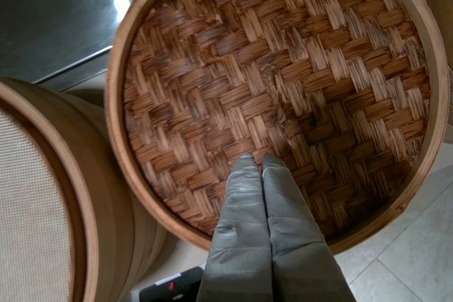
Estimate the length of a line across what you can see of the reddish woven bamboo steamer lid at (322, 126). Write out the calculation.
Real span ~ 25.8 cm
Edge pixels: (108, 126), (445, 126)
Span in the image = 445 - 108 = 337 px
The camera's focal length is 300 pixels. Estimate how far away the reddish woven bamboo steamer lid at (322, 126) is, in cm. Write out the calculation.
Distance = focal length * real span / span in the image = 300 * 25.8 / 337 = 23.0 cm
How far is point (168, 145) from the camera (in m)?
0.240
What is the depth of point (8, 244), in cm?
23.3
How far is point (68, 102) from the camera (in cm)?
25.7
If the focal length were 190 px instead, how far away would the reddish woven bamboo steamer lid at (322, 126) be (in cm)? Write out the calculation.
Distance = focal length * real span / span in the image = 190 * 25.8 / 337 = 14.5 cm
